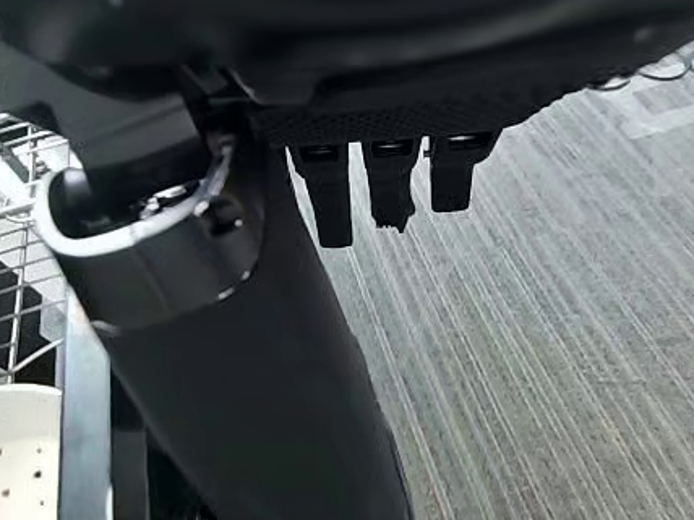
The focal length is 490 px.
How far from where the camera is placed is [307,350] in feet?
0.23

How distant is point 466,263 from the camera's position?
79.6 cm

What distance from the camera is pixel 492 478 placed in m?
0.61

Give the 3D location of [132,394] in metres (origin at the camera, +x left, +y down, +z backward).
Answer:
(0.030, 0.019, -0.066)

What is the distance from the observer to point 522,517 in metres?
0.58

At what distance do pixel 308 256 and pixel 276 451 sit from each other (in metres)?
0.03

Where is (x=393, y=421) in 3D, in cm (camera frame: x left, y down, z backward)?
(-6.2, 22.0, -66.4)

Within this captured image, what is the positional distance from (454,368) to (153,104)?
68.9cm

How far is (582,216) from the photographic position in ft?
2.70

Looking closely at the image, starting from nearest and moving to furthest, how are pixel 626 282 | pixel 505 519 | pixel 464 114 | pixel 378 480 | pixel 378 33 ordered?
pixel 378 33, pixel 464 114, pixel 378 480, pixel 505 519, pixel 626 282

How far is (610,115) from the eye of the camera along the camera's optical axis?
3.103 ft

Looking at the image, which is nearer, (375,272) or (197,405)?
(197,405)

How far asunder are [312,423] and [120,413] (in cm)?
2.7

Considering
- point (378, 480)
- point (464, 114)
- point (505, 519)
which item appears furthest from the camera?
point (505, 519)

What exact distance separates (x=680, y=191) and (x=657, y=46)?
0.93 meters

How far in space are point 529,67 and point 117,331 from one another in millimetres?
57

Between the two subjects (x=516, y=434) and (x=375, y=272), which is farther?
(x=375, y=272)

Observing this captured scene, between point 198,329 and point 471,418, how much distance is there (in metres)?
0.66

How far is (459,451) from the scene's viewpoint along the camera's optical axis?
24.92 inches

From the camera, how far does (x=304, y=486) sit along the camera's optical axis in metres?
0.08

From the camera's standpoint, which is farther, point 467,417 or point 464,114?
point 467,417

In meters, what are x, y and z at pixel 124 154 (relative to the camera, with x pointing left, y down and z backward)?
(0.026, -0.012, -0.055)

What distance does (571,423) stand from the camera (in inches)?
25.18
